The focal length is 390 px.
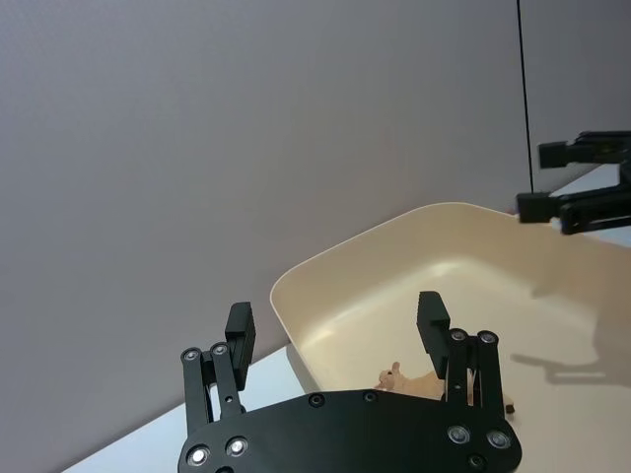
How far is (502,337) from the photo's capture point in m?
0.346

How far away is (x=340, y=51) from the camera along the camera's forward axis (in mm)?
375

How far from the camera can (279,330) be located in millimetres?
427

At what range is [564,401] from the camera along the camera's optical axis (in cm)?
27.8

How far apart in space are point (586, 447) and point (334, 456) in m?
0.232

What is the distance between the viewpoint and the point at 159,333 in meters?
0.368

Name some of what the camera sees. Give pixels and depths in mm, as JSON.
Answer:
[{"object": "tan toy", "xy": [414, 383], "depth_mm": 296}]

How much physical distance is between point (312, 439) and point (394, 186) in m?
0.365

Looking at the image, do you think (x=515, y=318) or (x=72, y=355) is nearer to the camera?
(x=72, y=355)

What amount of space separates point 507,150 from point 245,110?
356 millimetres

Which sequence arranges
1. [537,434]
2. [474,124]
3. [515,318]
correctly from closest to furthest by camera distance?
[537,434]
[515,318]
[474,124]

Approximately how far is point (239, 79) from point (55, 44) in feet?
0.444

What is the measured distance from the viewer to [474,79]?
45.7cm

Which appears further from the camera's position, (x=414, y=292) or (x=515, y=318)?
(x=414, y=292)

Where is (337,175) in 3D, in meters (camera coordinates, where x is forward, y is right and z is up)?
(0.411, 0.022, 0.058)

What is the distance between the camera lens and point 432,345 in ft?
0.530

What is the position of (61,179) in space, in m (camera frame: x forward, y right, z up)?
(0.301, -0.200, 0.040)

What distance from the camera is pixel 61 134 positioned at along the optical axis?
293 millimetres
